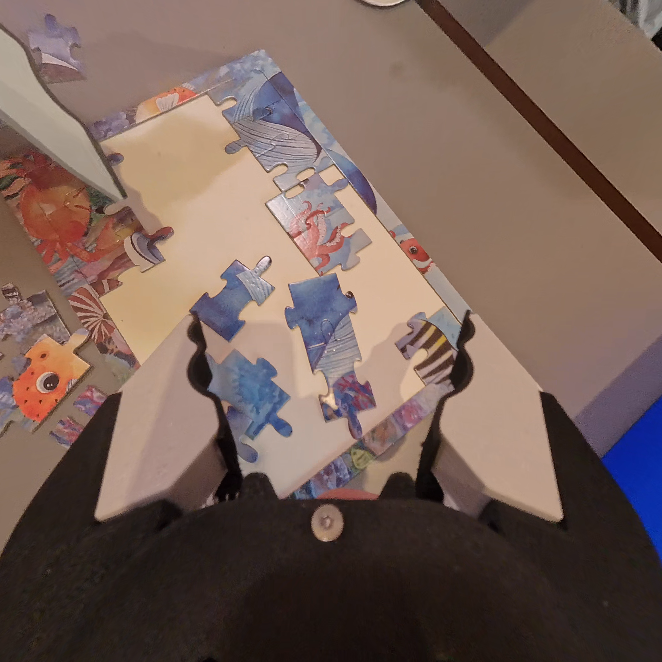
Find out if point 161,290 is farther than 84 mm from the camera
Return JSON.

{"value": true}

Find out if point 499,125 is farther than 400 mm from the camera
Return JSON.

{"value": false}

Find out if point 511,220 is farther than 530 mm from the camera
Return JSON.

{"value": false}

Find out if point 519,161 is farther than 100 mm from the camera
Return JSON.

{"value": true}

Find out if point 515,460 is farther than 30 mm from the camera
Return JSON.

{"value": true}

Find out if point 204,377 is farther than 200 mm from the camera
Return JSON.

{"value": false}

